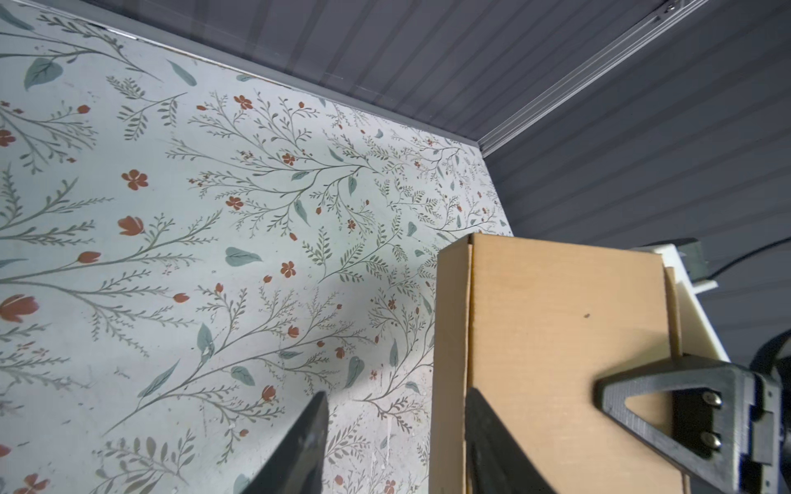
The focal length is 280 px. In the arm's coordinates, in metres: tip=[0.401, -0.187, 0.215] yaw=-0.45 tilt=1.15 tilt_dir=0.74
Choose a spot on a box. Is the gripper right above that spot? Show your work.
Box: at (557, 326)
Spot straight below the gripper: (240, 416)
Gap right in the picture ≈ 0.094 m
Gap up in the picture ≈ 0.037 m
Picture right, in the arm's axes = (cos(yaw), sin(yaw)) = (cos(-0.45), sin(-0.45)) = (0.900, -0.435)
Picture up, in the arm's axes = (-sin(yaw), cos(yaw)) = (0.435, 0.900)
Move = gap right · picture right + gap up · picture up = 0.094 · (0.900, -0.435) + 0.037 · (0.435, 0.900) = (0.101, -0.008) m
Target = tip + move = (0.401, -0.187) + (0.101, -0.008) = (0.502, -0.195) m
Distance to move = √(0.101² + (-0.008)²) = 0.101 m
Lined up (within 0.02 m)? 0.101 ≥ 0.02, so no
